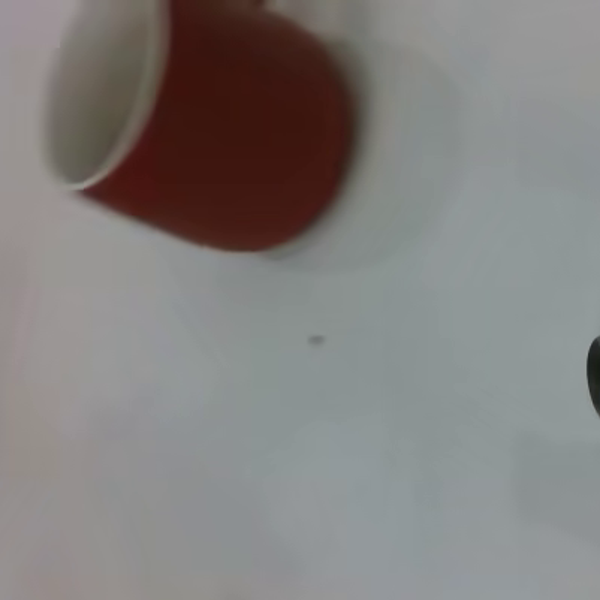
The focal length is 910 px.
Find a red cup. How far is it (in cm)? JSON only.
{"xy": [201, 115], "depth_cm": 30.1}
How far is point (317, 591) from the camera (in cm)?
34.4
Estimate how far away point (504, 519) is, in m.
0.291
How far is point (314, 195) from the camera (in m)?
0.352
